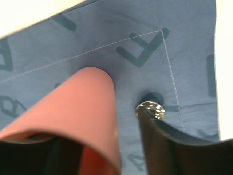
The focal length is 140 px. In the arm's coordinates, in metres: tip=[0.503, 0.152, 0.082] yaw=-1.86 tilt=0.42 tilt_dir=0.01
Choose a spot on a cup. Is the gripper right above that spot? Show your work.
Cup: at (80, 105)
Spot straight below the gripper: (118, 85)
Offset right in the image ≈ -0.018 m
Offset up in the image ≈ 0.027 m (measured in the arm's xy plane; from this camera angle, the point appears below the landing spot)
Image right, in the arm's axes = (cos(yaw), sin(yaw)) = (cos(-1.86), sin(-1.86)) = (-0.285, -0.958)
Image up, in the arm's axes = (-sin(yaw), cos(yaw)) = (0.958, -0.285)
Move = offset right * image right + offset up * image up = -0.018 * (-0.285, -0.958) + 0.027 * (0.958, -0.285) = (0.031, 0.010) m
New position = tip + move = (0.503, 0.152) + (0.031, 0.010) = (0.534, 0.162) m
Length of the move = sqrt(0.031^2 + 0.010^2) = 0.033 m
Lined up (within 0.02 m)? 0.033 >= 0.02, so no
